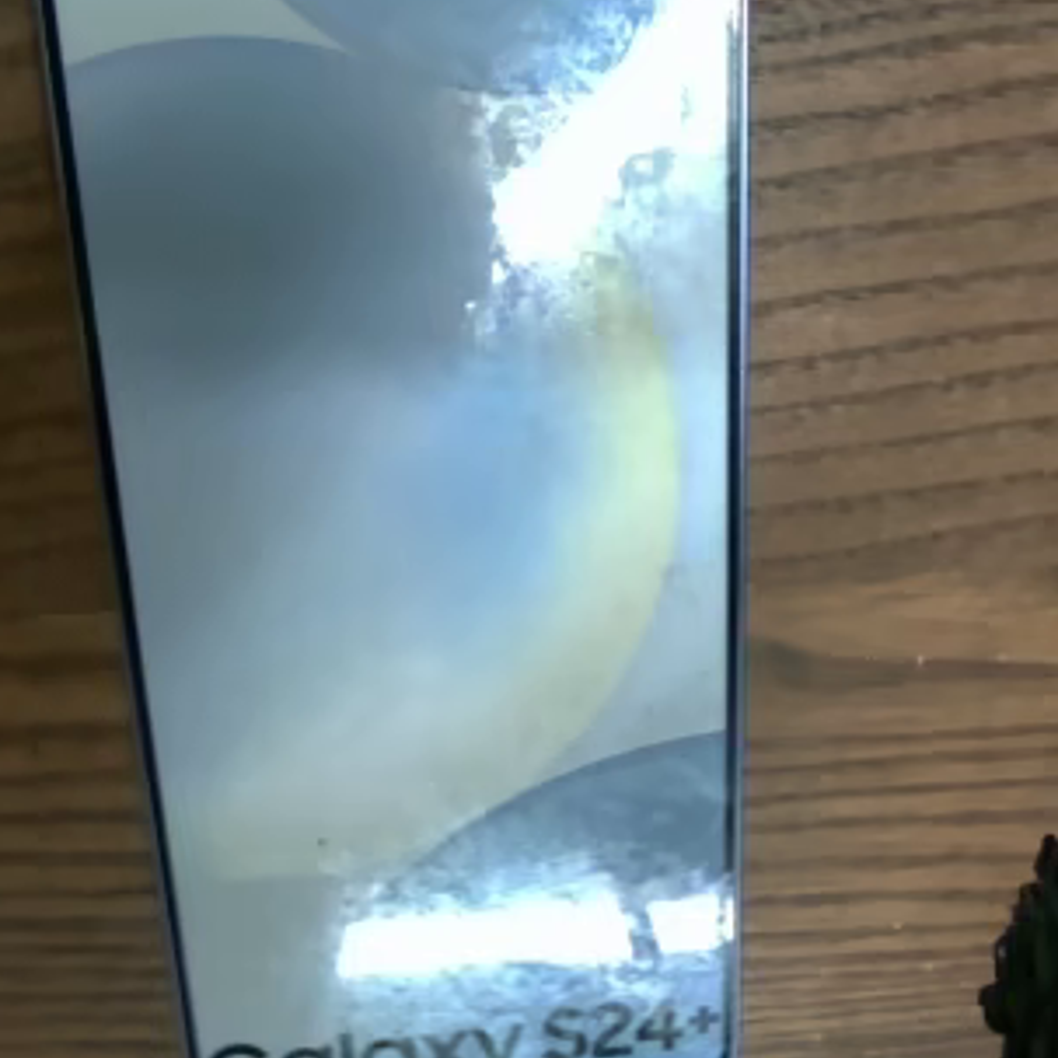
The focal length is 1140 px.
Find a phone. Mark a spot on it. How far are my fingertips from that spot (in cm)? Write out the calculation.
Where the fingertips would meet: pixel (476, 921), depth ~ 9.5 cm
Phone: pixel (403, 85), depth ~ 12.2 cm
Forward = object depth - fingertip depth = 12.2 - 9.5 = 2.7 cm
Right of the fingertips ~ -0.8 cm
Down from the fingertips ~ -8.0 cm
Total distance = sqrt(forward**2 + right**2 + down**2) = sqrt(2.7**2 + (-0.8)**2 + (-8.0)**2) = 8.5 cm
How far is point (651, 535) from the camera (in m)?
0.138
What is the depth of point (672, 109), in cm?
12.5
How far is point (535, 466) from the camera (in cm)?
13.4
